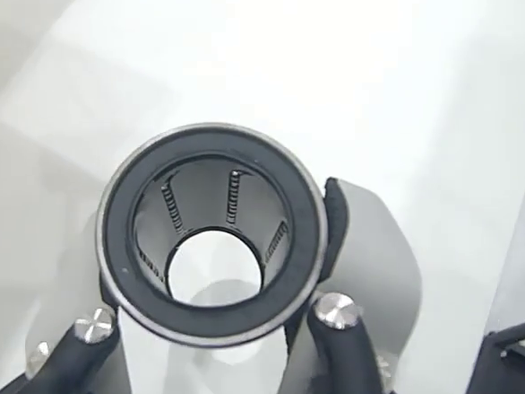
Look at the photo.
**Question:** To grasp the linear bearing located at (126, 263), what opening width is needed? No need to be exact. Reply in plain English.
**Answer:** The width across the linear bearing located at (126, 263) works out to 5 centimeters.

